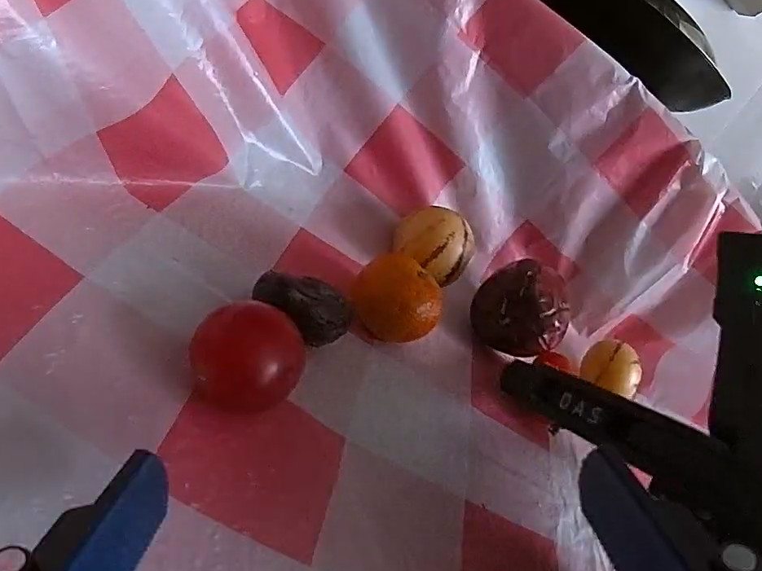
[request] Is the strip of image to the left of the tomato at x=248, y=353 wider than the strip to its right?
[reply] no
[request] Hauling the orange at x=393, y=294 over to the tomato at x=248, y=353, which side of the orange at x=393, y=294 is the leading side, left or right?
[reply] left
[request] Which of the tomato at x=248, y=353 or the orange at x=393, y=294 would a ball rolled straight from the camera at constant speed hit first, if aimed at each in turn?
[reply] the tomato
